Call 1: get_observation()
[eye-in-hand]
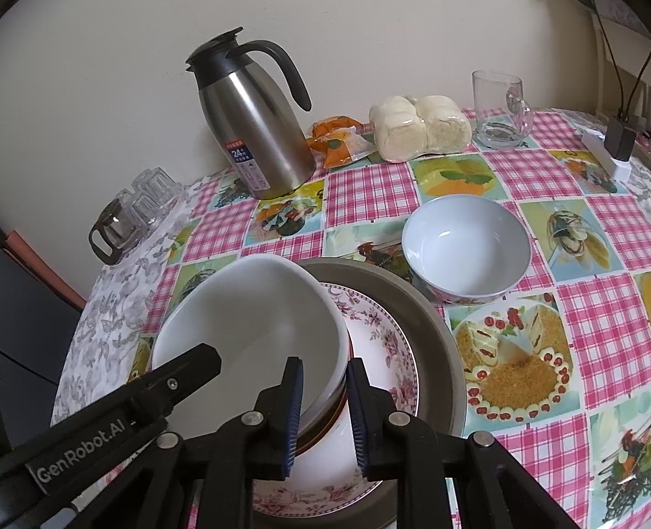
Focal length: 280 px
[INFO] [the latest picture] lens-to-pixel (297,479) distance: 15.1 centimeters
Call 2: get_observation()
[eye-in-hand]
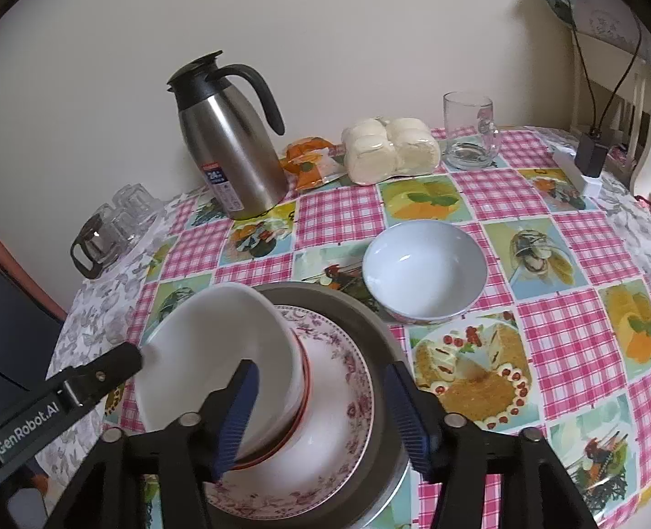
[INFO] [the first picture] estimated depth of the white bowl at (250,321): 17.5 centimeters
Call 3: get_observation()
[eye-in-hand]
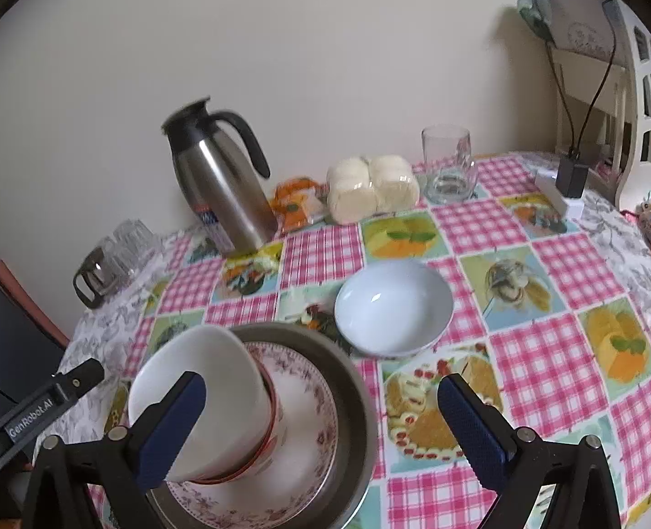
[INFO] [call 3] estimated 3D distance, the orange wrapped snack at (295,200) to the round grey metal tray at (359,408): 37.0 centimeters
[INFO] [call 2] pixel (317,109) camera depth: 51.0 centimeters
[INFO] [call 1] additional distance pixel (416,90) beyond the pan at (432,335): 29.0 centimeters
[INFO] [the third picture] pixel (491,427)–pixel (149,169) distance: 75.6 centimeters
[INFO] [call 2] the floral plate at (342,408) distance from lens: 19.0 centimeters
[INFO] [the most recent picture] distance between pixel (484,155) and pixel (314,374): 58.2 centimeters
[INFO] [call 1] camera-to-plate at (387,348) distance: 18.9 centimeters
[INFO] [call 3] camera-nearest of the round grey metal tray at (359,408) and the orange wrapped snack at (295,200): the round grey metal tray
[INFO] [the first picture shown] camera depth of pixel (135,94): 45.2 centimeters
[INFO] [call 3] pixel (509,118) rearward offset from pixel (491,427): 41.9 centimeters
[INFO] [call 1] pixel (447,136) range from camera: 34.6 centimeters
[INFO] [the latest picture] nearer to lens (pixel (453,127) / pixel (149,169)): pixel (453,127)
